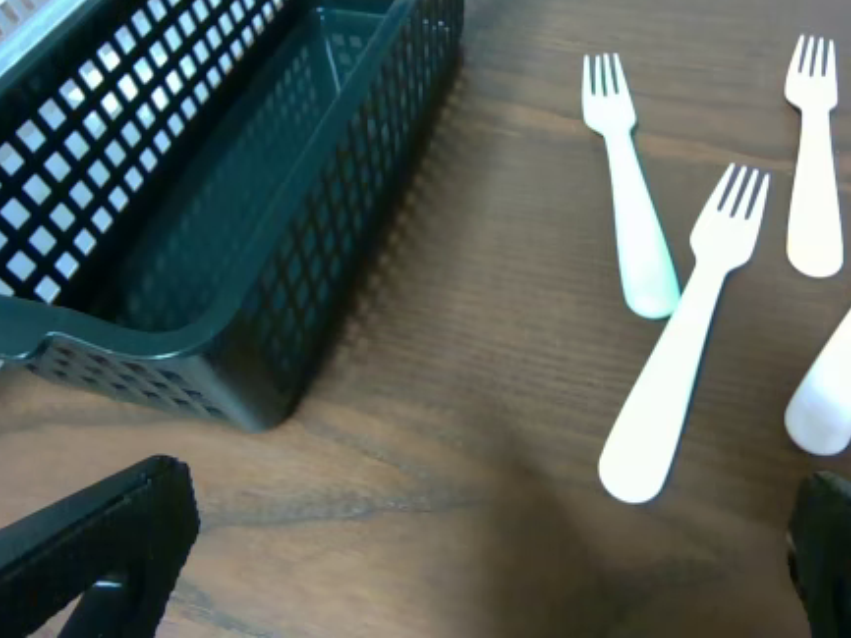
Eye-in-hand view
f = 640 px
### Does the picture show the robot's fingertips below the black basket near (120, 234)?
Yes.

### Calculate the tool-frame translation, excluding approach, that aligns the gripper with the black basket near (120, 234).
The sideways and vertical offset from the gripper's axis to the black basket near (120, 234) is 16.3 cm to the left and 2.6 cm down.

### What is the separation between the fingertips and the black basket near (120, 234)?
The black basket near (120, 234) is located 25.2 cm from the end effector's fingertips.

